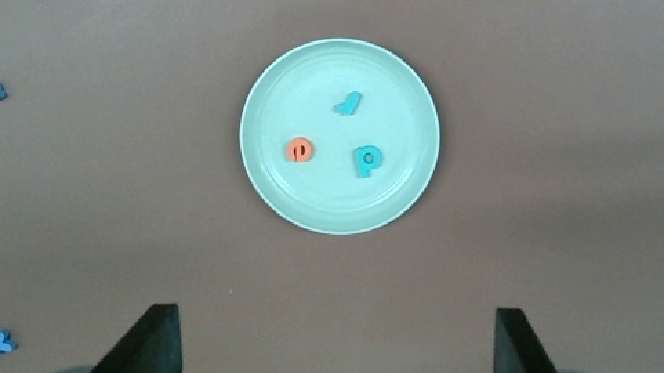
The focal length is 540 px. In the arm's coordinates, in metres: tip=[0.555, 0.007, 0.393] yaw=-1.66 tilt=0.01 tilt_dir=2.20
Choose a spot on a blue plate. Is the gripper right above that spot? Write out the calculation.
Blue plate: at (338, 129)
Going straight down, the gripper lands at: (367, 135)
Error right in the picture: about -0.029 m
Error up in the picture: about 0.007 m
Picture right, in the arm's axes = (cos(yaw), sin(yaw)) = (cos(-1.66), sin(-1.66)) = (-0.089, -0.996)
Picture up, in the arm's axes = (-sin(yaw), cos(yaw)) = (0.996, -0.089)
Move = error right * picture right + error up * picture up = -0.029 * (-0.089, -0.996) + 0.007 * (0.996, -0.089) = (0.010, 0.028) m
New position = tip + move = (0.555, 0.007) + (0.010, 0.028) = (0.565, 0.035) m
Length of the move = sqrt(0.010^2 + 0.028^2) = 0.030 m
Lined up (within 0.02 m)? 0.030 >= 0.02, so no
